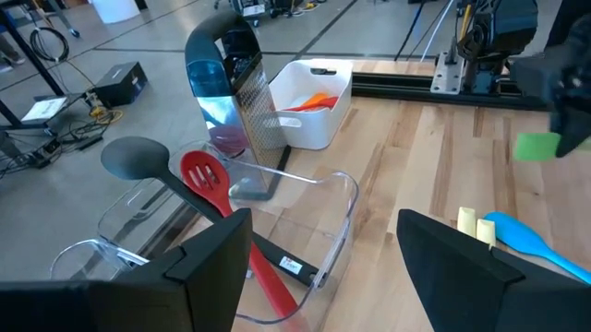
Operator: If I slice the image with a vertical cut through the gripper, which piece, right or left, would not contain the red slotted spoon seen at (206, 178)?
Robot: Right
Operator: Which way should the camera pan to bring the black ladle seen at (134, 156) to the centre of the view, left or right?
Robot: Left
